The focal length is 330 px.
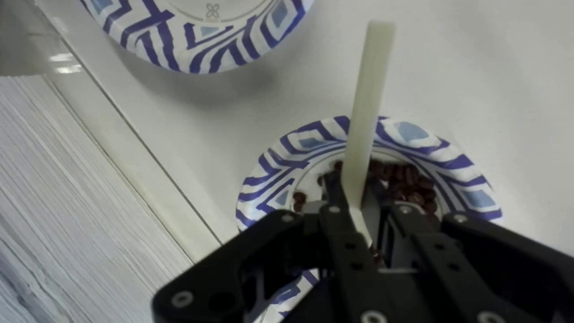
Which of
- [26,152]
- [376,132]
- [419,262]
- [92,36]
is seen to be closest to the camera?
[419,262]

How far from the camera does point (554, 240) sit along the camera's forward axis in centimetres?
19.4

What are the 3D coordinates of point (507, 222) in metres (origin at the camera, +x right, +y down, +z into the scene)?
(0.131, 0.036, 0.197)

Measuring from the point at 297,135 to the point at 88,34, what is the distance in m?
0.165

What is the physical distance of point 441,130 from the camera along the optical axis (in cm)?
19.0

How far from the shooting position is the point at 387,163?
19.7cm

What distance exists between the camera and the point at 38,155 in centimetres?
20.0

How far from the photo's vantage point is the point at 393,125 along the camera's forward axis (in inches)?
6.46

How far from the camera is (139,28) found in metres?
0.185

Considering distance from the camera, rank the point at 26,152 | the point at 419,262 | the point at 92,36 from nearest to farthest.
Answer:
the point at 419,262 → the point at 26,152 → the point at 92,36

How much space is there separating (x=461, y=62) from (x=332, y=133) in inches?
3.19

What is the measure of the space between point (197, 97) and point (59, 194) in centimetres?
10.1

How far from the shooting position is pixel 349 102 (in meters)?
0.198

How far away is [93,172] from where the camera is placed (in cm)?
22.4

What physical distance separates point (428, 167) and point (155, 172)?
0.186 m

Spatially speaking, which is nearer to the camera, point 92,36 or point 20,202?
point 20,202

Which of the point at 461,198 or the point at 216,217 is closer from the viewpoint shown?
the point at 461,198

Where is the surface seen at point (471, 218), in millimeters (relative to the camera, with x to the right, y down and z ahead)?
(67, 20, 121)

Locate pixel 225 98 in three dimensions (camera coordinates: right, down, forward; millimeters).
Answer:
(-42, -42, 216)

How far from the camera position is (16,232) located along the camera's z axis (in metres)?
0.171

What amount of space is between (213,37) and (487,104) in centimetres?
15.7

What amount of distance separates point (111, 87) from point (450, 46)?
0.219m

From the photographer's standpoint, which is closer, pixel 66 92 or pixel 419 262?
pixel 419 262
